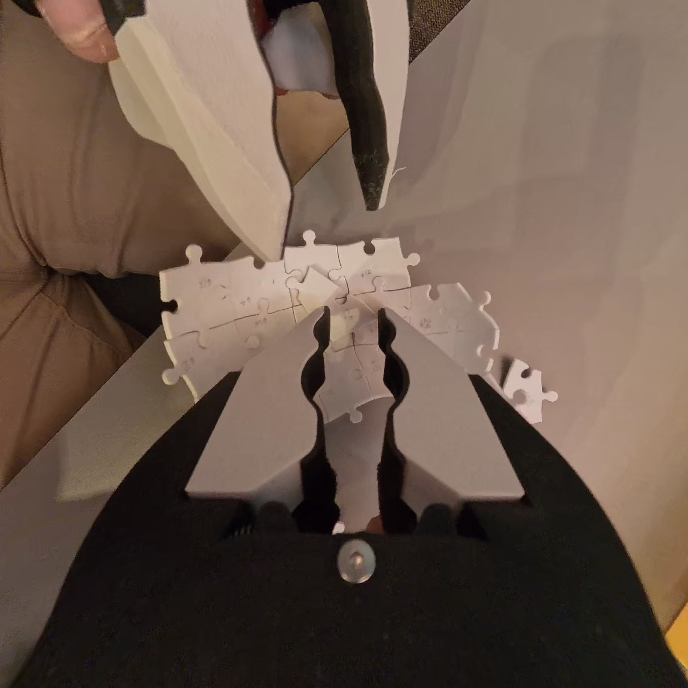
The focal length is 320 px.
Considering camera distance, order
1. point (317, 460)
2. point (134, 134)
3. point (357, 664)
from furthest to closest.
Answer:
point (134, 134)
point (317, 460)
point (357, 664)

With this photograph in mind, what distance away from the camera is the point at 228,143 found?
73mm

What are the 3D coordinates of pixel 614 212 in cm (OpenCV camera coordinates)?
(14.2, -6.8, 16.0)

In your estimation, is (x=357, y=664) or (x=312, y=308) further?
(x=312, y=308)

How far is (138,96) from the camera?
8.7cm

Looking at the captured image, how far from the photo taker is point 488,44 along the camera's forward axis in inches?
6.03

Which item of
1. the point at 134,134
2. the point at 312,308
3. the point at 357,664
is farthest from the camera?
the point at 134,134

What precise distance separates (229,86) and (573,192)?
171mm

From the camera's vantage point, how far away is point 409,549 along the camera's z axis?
51mm

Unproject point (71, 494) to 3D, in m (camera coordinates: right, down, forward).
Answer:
(-0.134, 0.074, 0.162)

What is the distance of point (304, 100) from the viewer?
0.209 m

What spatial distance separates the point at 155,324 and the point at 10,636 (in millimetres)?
222

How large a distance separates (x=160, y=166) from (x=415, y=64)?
15.4 cm

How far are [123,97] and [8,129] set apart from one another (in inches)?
5.79

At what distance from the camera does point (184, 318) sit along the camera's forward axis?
131mm

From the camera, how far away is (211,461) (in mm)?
70

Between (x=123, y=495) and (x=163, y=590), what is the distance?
2.4 cm

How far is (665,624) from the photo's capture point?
174 mm

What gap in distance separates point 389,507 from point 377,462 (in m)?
0.024

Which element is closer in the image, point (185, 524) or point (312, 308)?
point (185, 524)

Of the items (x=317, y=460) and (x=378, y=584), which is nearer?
(x=378, y=584)

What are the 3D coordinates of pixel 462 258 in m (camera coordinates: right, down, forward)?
(0.061, -0.043, 0.160)

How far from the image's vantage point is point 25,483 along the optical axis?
161 mm
